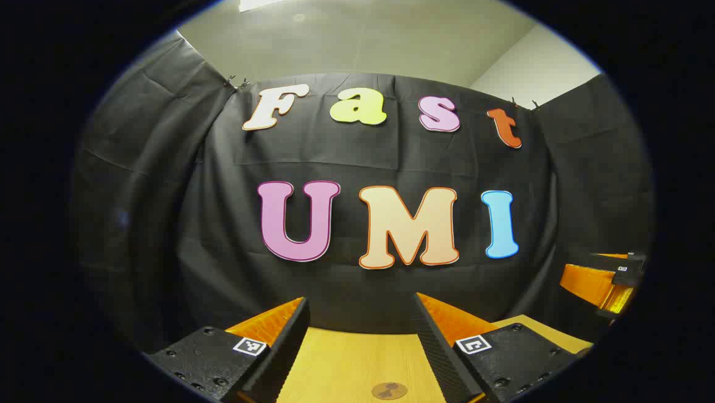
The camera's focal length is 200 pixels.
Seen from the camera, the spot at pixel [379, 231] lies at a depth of 59.7 cm.
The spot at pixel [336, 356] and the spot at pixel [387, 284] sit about 30.6 cm from each other.
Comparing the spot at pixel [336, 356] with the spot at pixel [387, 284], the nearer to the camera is the spot at pixel [336, 356].
